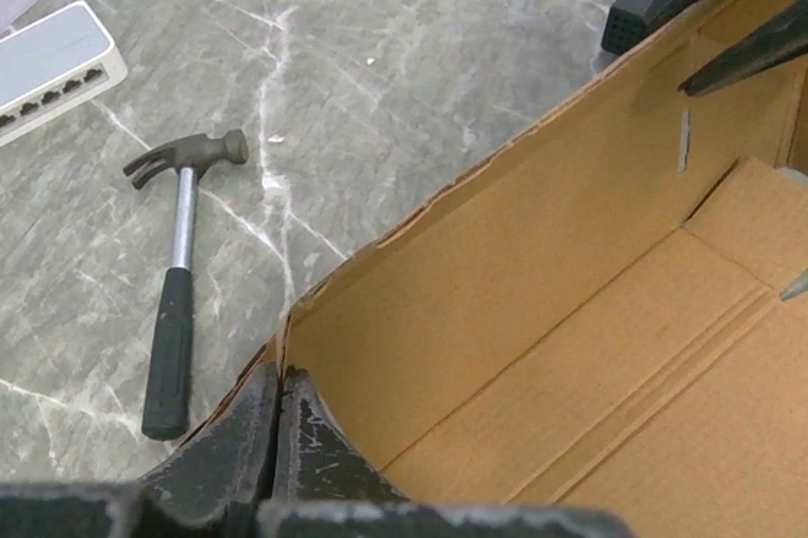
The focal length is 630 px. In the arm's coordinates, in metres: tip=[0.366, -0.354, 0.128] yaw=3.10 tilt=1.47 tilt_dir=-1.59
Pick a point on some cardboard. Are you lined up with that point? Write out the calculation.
Cardboard: pixel (559, 352)
Where the gripper would land if lowered vertically: (349, 503)
Offset right in the image ≈ 0.087 m
Offset up in the image ≈ 0.055 m
Image right, in the arm's axes = (cos(yaw), sin(yaw)) = (cos(3.10), sin(3.10)) = (-0.999, 0.042)
Image up, in the arm's axes = (-sin(yaw), cos(yaw)) = (-0.042, -0.999)
Move = offset right · image right + offset up · image up = 0.087 · (-0.999, 0.042) + 0.055 · (-0.042, -0.999) = (-0.089, -0.051) m
New position = tip + move = (0.366, -0.354) + (-0.089, -0.051) = (0.277, -0.405) m
Distance to move = √((-0.089)² + (-0.051)²) = 0.103 m
Lined up (within 0.02 m)? 0.103 ≥ 0.02, so no
